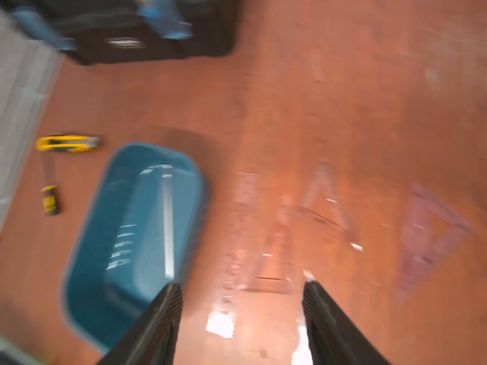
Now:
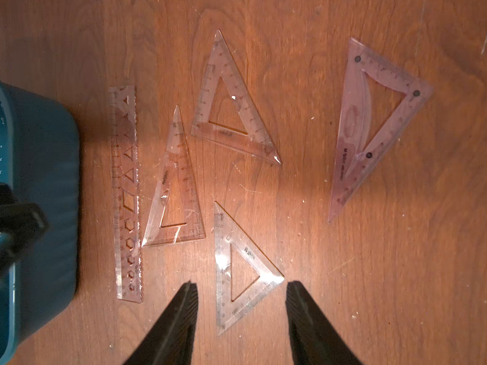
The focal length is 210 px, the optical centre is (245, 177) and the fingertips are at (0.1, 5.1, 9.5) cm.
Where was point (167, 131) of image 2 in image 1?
[276, 209]
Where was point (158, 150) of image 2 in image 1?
[266, 220]
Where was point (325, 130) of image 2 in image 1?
[394, 235]
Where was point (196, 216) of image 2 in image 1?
[288, 275]
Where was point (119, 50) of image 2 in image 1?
[250, 150]
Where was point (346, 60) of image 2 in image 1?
[410, 193]
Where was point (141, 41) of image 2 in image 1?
[268, 149]
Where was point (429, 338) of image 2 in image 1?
out of view
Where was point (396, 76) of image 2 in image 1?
[445, 211]
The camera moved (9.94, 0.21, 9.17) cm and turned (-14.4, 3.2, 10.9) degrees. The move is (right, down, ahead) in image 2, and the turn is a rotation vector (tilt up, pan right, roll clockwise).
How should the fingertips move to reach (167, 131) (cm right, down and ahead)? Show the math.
In image 1: (276, 209)
Lens distortion: small
With the camera's turn undone = (276, 209) rotated by (14.4, -3.2, -10.9) degrees = (264, 151)
Disparity in x = 264 - 167 = 97 px
Pixels from centre = 264 - 245 = 19 px
Depth = (focal length * move right - pixels from centre * move ahead) / disparity = (210 * 9.94 - 19 * 9.17) / 97 = (2087.4 - 174.23) / 97 = 1913.17 / 97 = 19.7 cm
Right of the camera: about -7.3 cm
Down from the camera: about -4.0 cm
Offset = (right, down, depth) - fingertips = (-7.3, -4.0, 19.7) - (0.1, 5.1, 9.5) = (-7.4, -9.1, 10.2) cm
Between the fingers? no
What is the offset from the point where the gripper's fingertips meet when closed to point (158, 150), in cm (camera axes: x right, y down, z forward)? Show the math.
In image 1: (266, 220)
Lens distortion: small
With the camera's turn undone = (266, 220) rotated by (14.4, -3.2, -10.9) degrees = (257, 163)
Disparity in x = 257 - 158 = 99 px
Pixels from centre = 257 - 245 = 12 px
Depth = (focal length * move right - pixels from centre * move ahead) / disparity = (210 * 9.94 - 12 * 9.17) / 99 = (2087.4 - 110.04) / 99 = 1977.36 / 99 = 20.0 cm
Right of the camera: about -8.3 cm
Down from the camera: about -2.4 cm
Offset = (right, down, depth) - fingertips = (-8.3, -2.4, 20.0) - (0.1, 5.1, 9.5) = (-8.4, -7.5, 10.5) cm
Between the fingers? no
